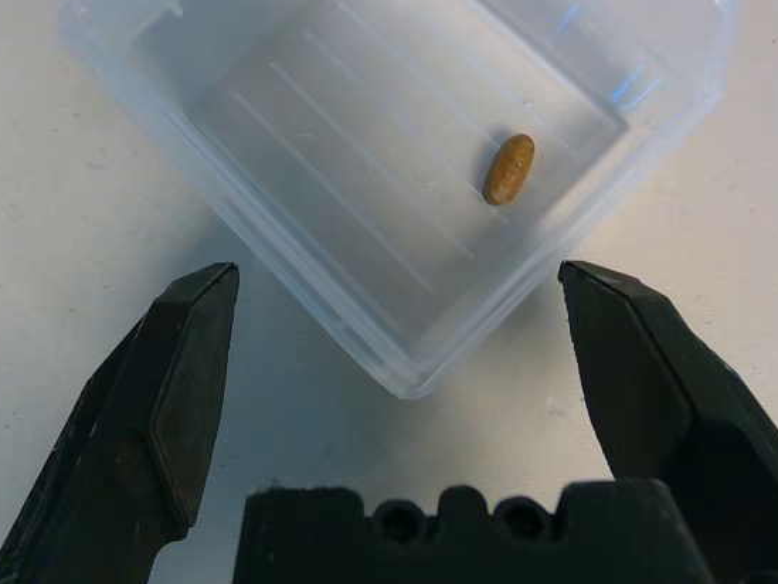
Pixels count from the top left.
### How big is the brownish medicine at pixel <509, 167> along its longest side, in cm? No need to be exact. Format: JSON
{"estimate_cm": 2}

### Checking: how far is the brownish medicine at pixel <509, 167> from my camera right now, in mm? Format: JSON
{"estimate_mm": 144}

